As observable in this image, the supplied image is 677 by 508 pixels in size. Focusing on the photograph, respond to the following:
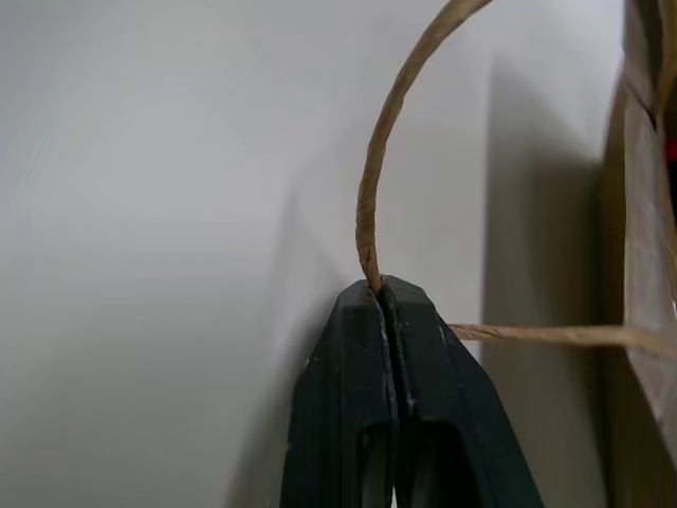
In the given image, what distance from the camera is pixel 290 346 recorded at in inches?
3.59

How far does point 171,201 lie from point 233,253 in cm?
1.6

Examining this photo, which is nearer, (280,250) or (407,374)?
(407,374)

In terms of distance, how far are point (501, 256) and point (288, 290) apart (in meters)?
0.084

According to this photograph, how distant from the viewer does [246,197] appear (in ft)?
0.309

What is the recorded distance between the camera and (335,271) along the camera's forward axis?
4.03 inches

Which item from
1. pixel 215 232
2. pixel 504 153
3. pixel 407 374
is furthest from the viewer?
pixel 504 153

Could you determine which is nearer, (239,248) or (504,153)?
(239,248)

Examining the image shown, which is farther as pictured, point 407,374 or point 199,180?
point 199,180

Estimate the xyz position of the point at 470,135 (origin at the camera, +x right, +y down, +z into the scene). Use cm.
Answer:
(5.0, -4.3, 15.3)

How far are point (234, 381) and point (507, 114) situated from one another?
15.4 centimetres

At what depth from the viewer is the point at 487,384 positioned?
0.063 m

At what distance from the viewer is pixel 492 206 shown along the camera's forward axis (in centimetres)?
15.0

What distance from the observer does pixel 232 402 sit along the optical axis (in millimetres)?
82

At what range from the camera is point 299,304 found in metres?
0.095

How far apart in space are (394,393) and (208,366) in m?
0.039

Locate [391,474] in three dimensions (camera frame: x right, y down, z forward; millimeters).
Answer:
(9, 34, 63)

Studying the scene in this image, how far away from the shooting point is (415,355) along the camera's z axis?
65 millimetres

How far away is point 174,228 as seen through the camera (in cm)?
8.4

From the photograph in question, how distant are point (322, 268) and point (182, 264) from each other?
3.2 centimetres

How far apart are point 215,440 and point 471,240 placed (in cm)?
9.7

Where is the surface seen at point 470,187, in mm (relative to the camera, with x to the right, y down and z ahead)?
(47, -23, 145)

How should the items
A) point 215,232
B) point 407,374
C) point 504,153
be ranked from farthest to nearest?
1. point 504,153
2. point 215,232
3. point 407,374
